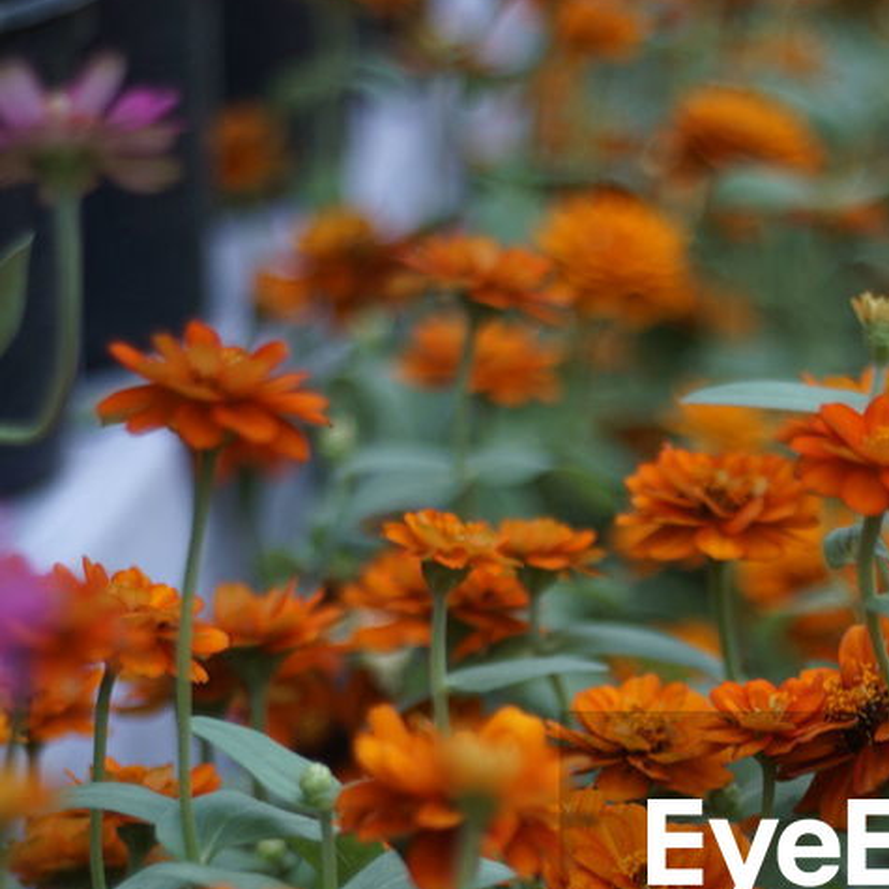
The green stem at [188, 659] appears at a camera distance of 700 mm.
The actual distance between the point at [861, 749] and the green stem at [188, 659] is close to 135 mm.
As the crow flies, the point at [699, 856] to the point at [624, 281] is 326 mm.
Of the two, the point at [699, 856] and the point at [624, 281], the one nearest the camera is the point at [699, 856].
